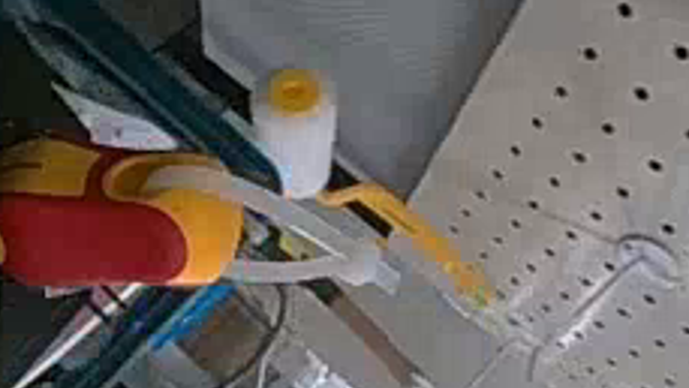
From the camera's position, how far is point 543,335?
489 millimetres

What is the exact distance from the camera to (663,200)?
1.058 feet

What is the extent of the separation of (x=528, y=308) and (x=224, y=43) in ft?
1.164

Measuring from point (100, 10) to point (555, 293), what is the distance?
0.346 m

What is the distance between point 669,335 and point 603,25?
0.684ft

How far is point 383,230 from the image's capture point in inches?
22.21

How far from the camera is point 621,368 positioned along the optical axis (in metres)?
0.447

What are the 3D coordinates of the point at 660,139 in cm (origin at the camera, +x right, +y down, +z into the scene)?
(14.7, -2.5, 30.2)

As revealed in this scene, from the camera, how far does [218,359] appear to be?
241.9cm

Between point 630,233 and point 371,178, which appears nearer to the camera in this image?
point 630,233

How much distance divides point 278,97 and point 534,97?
13.2 cm

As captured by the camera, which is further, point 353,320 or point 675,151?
point 353,320

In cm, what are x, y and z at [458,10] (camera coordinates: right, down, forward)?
(6.6, -10.6, 38.1)

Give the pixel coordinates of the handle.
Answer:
(31,215)

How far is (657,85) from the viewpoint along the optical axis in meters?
0.284

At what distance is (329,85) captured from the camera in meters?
0.321

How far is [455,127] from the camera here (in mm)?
399

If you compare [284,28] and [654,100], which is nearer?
[654,100]
